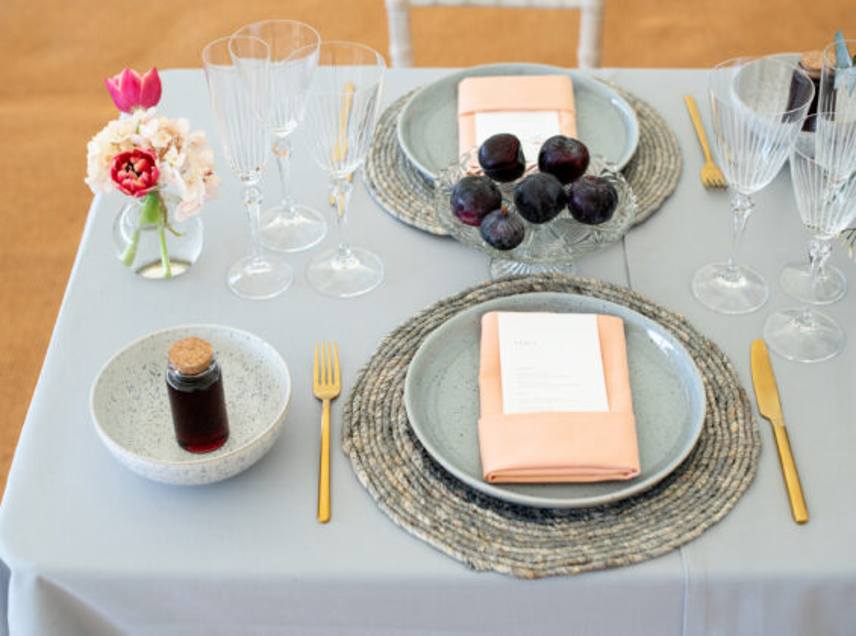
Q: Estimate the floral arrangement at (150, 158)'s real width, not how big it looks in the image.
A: 0.12 m
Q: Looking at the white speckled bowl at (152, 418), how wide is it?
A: 0.18 m
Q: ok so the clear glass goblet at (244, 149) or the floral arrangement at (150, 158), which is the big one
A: the clear glass goblet
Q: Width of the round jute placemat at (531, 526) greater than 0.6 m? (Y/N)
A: N
